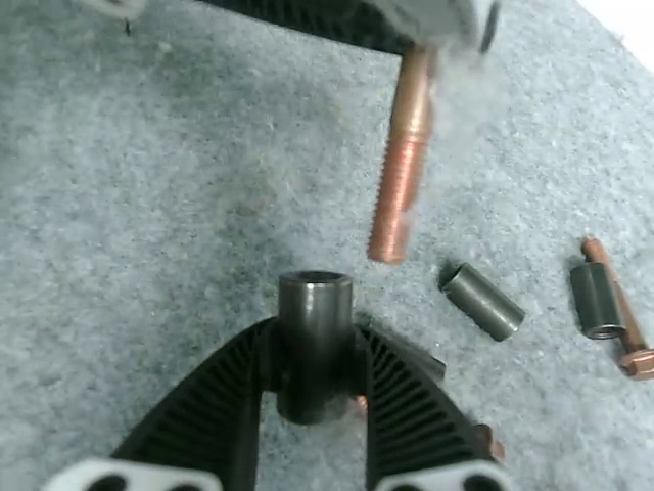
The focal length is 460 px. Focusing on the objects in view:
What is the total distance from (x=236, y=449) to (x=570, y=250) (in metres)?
0.21

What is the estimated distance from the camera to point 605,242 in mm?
253

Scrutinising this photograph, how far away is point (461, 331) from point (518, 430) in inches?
1.68

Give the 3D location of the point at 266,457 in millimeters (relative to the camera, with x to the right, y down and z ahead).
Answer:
(-23, 69, 150)

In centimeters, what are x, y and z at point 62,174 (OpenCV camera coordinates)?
(-10.6, -2.7, 17.7)

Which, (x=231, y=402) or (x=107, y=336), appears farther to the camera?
(x=107, y=336)

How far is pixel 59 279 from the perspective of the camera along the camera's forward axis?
158mm

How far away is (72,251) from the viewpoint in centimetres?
16.4

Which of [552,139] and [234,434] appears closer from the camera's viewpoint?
[234,434]

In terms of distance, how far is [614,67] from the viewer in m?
0.36

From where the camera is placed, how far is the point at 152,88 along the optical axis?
0.21 metres

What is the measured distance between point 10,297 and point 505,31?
13.39 inches

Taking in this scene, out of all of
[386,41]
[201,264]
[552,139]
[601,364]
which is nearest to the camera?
[386,41]

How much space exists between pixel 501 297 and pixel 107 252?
155mm

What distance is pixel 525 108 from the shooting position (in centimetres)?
29.4

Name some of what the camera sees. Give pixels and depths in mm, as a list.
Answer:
- black sleeve (315,338): 114 mm

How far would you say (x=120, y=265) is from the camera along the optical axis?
167 mm

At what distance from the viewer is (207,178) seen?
196 millimetres
